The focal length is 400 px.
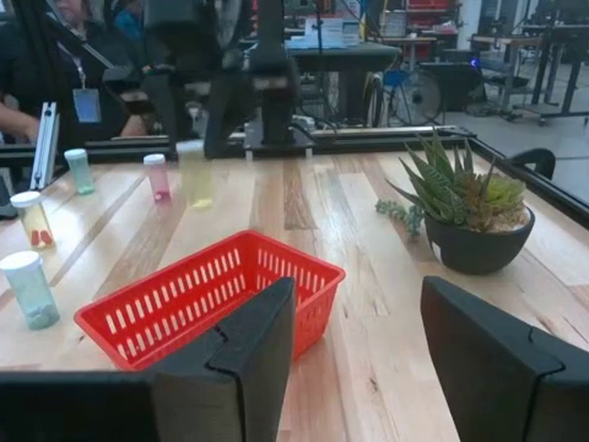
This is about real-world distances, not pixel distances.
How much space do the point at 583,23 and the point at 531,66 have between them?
1.799 ft

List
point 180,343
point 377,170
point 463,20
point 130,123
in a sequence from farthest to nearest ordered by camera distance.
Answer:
point 463,20
point 130,123
point 377,170
point 180,343

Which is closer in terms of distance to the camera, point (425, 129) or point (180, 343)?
point (180, 343)

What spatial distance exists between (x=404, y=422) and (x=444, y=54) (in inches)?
151.83

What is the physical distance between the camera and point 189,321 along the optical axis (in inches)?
12.83

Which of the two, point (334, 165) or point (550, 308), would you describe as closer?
point (550, 308)

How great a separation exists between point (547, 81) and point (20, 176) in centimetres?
430.1

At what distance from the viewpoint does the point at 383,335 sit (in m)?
0.309

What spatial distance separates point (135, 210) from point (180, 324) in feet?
0.885

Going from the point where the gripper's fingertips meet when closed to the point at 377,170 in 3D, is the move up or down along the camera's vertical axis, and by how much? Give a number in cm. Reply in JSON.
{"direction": "up", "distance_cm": 10.4}

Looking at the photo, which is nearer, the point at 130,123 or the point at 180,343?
the point at 180,343

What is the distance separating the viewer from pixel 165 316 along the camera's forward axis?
0.310 metres

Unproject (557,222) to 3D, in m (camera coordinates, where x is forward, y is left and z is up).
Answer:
(0.466, -0.323, -0.002)

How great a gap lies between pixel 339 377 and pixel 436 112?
142.65 inches

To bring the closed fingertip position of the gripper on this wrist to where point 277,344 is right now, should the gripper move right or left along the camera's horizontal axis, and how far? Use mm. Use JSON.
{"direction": "left", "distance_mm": 21}

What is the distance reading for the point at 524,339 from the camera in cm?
6.6

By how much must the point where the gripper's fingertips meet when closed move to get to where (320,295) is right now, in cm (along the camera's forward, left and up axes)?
(16.5, -0.1, -3.2)

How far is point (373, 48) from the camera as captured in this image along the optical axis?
1.340 meters

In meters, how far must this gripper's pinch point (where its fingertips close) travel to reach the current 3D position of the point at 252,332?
0.044

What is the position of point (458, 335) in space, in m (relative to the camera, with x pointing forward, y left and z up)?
(0.081, -0.034, -0.024)

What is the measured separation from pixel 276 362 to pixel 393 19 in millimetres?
3738

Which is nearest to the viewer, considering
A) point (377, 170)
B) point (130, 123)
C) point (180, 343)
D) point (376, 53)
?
point (180, 343)

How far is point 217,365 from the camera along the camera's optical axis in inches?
2.39

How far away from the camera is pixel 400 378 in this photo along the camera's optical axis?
266 mm

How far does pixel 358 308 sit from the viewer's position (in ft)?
1.117

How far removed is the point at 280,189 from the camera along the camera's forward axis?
1.942 ft

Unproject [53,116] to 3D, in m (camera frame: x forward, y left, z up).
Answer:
(0.663, 0.387, 0.169)
